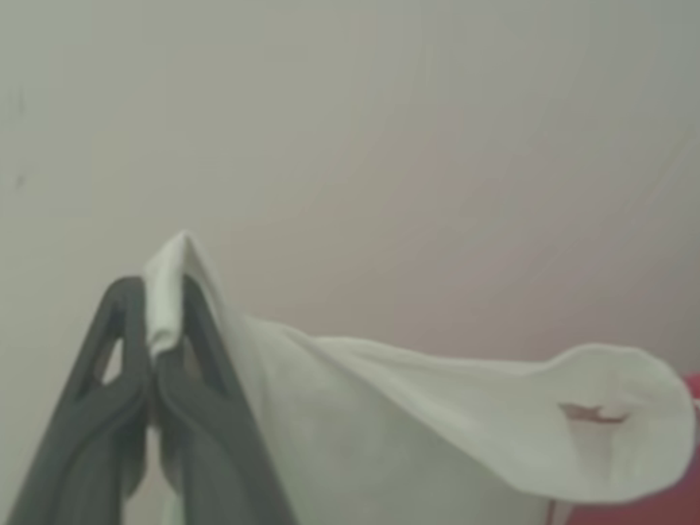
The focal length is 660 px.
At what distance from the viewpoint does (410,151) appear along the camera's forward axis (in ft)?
1.153

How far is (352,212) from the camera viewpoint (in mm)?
346

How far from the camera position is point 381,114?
0.340 m

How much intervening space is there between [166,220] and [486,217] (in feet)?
0.563

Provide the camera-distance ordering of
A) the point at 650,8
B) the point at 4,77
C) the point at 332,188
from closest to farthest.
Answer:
1. the point at 4,77
2. the point at 332,188
3. the point at 650,8

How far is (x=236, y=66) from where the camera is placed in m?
0.303

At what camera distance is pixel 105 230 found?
11.57 inches

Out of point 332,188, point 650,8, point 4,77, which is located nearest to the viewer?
point 4,77

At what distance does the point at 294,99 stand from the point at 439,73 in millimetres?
76

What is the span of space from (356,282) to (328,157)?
6.7 cm

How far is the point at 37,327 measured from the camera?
0.290 m

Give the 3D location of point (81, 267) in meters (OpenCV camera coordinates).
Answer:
(-0.123, 0.002, 0.293)

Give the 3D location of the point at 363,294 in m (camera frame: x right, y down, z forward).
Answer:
(0.007, 0.016, 0.359)

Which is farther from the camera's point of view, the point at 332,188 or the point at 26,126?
the point at 332,188

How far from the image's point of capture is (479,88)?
0.360 m

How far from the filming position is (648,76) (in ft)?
1.320

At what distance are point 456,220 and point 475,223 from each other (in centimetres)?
1.2

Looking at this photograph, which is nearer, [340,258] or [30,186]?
[30,186]

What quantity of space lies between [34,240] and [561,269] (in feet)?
0.939

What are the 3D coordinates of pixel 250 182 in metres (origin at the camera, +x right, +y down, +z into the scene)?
(-0.047, -0.039, 0.319)

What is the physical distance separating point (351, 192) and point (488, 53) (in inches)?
3.86

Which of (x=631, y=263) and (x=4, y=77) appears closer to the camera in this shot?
(x=4, y=77)

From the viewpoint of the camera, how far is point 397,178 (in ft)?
1.153
